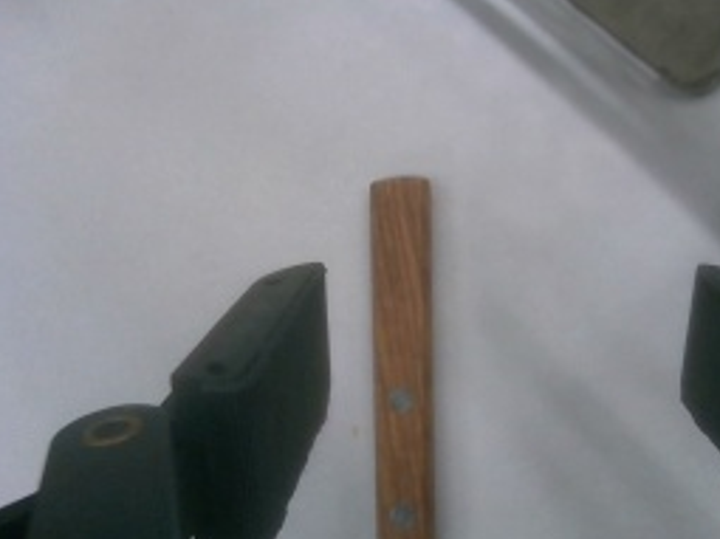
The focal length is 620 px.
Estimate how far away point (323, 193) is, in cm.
18.3
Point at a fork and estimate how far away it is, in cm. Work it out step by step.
Pixel: (402, 379)
Edges: (375, 388), (431, 387)
Span in pixels = √((431 − 375)² + (388 − 387)²) = 56 px
Actual span ≈ 1.4 cm
Depth = focal length × actual span ÷ span in pixels = 620 × 1.4 ÷ 56 = 15.5 cm
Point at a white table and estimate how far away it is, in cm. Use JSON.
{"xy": [66, 94], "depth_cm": 20.1}
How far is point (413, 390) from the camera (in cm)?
15.3
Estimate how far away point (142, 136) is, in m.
0.194
